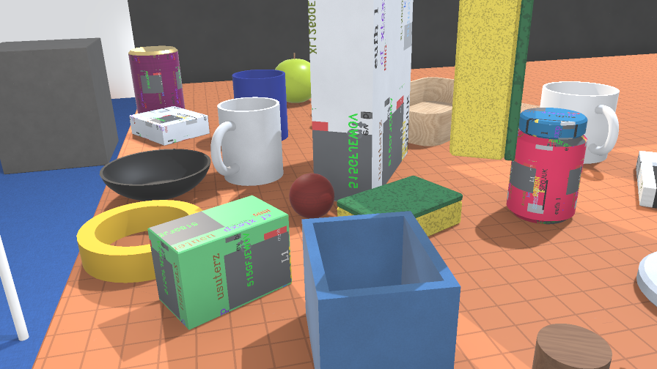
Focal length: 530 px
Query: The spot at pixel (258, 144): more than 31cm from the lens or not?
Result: yes
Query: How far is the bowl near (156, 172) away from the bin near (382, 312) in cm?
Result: 41.3
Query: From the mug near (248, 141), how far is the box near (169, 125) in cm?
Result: 20.9
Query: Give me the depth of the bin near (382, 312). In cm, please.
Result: 26.2
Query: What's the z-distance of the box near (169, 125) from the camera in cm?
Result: 72.2
